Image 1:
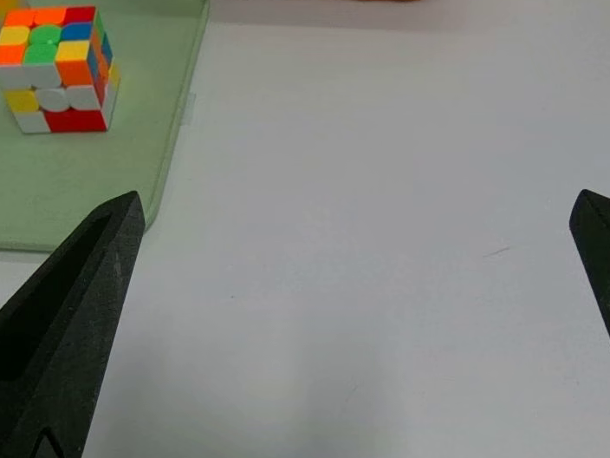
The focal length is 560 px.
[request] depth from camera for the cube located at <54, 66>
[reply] Approximately 32.3 cm.
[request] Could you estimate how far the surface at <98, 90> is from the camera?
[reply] About 34.7 cm from the camera.
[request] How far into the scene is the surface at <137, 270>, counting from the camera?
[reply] Maybe 31.0 cm.
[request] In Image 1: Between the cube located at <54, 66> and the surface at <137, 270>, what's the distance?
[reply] Looks like 12.8 cm.
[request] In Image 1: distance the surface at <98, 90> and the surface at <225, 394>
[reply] I'd say 20.2 cm.
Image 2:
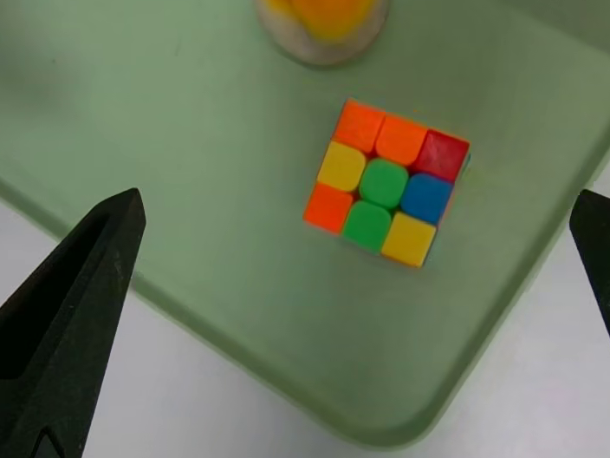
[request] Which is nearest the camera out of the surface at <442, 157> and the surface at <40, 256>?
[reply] The surface at <442, 157> is closer to the camera.
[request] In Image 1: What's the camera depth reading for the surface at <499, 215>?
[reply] It's about 33.8 cm away.
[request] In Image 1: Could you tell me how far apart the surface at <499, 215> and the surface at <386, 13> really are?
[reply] Straight line: 21.1 cm.
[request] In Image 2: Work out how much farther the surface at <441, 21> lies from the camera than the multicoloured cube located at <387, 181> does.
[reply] 4.7 cm behind.
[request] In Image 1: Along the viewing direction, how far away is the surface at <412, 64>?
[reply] 42.0 cm, roughly.
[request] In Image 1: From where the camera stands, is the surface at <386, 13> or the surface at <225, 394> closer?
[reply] Pretty sure it's the surface at <225, 394>.
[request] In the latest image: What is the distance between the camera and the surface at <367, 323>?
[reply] The depth is 29.4 cm.
